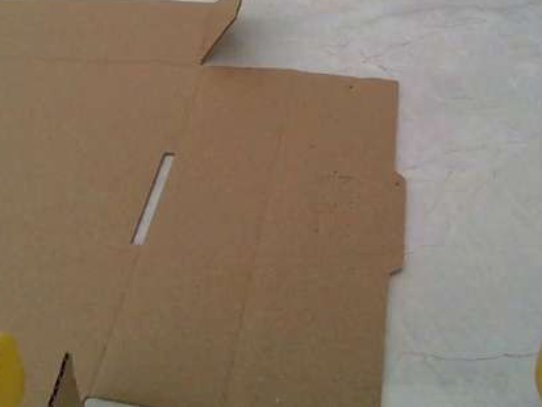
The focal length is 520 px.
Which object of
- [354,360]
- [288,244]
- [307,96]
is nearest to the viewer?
[354,360]

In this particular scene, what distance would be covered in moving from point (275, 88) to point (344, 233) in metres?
0.074

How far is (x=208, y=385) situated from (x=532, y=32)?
7.62 inches

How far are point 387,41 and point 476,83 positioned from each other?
43mm

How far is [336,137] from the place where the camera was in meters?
0.197

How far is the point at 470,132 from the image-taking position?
7.56 inches

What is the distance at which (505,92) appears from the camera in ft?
0.659

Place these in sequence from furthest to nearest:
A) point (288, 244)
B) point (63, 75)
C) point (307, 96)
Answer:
point (63, 75), point (307, 96), point (288, 244)

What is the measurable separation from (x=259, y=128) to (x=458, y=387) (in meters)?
0.114

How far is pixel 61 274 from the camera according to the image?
17.7 centimetres

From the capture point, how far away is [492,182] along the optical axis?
180 mm

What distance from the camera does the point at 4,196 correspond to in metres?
0.198

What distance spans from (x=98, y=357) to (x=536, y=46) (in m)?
0.206

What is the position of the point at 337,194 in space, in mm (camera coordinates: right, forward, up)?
(23, 183, 3)

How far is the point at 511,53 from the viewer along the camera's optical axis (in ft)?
0.697

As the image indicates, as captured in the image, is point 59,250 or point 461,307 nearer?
point 461,307

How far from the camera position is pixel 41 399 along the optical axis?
155 millimetres

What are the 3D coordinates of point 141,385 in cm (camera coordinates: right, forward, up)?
(-3.8, 15.5, -5.3)

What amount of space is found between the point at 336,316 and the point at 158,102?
0.387ft

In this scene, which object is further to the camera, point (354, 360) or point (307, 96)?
point (307, 96)

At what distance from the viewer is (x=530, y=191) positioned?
0.577ft

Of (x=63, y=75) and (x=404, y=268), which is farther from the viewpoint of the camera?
(x=63, y=75)

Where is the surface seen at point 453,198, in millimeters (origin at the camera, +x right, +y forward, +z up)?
(63, 178, 2)
